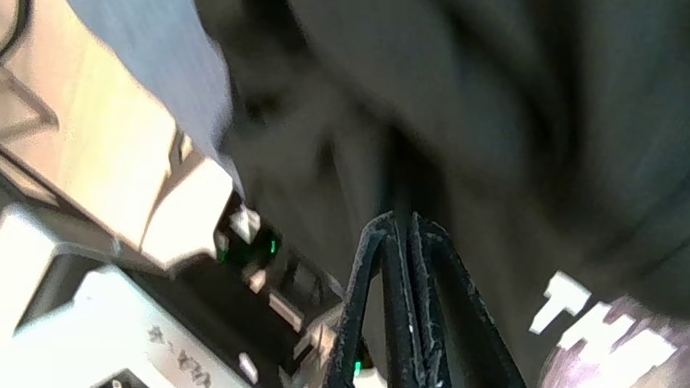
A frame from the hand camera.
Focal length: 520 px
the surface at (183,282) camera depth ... 46.4 cm
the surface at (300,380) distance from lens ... 45.2 cm
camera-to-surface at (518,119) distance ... 12.5 cm
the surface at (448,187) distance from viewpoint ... 14.4 cm
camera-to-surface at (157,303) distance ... 42.2 cm
